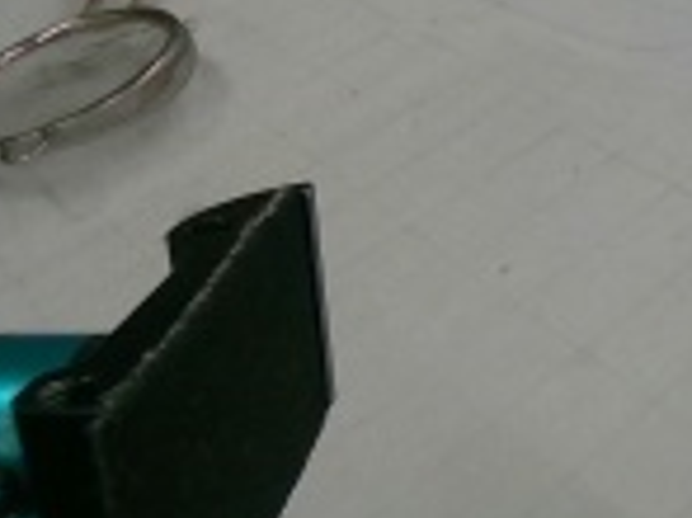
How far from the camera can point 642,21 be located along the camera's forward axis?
0.28 metres

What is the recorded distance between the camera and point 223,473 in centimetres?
8.7

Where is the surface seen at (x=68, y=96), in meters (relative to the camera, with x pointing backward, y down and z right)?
(-0.326, -0.048, -0.078)

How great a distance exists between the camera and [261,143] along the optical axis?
28.0cm

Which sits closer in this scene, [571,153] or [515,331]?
[515,331]

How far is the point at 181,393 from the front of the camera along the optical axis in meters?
0.08

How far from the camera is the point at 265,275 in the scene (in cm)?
9.5

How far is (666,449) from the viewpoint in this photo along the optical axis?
170mm

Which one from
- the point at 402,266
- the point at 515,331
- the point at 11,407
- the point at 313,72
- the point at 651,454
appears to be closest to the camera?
the point at 11,407

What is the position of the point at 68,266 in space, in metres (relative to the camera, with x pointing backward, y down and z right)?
(-0.260, 0.001, -0.062)

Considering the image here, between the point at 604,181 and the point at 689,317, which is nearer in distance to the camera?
the point at 689,317

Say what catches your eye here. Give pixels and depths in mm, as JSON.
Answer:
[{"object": "strainer", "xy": [63, 87], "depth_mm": 331}]

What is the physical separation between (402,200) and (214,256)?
157 millimetres

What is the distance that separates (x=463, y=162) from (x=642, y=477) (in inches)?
4.05

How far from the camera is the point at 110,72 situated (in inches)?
12.96

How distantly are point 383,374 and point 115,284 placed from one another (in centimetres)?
7.5

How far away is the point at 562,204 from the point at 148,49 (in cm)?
16.2

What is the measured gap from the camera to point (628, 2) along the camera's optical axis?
0.29m
